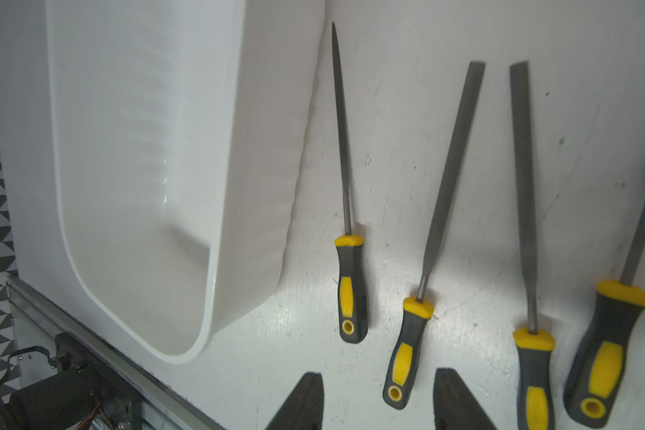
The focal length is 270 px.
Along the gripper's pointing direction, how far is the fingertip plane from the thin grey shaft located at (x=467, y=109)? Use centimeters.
~7.9cm.
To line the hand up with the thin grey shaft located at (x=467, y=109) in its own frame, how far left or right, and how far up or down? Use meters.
0.056m right, 0.074m up.
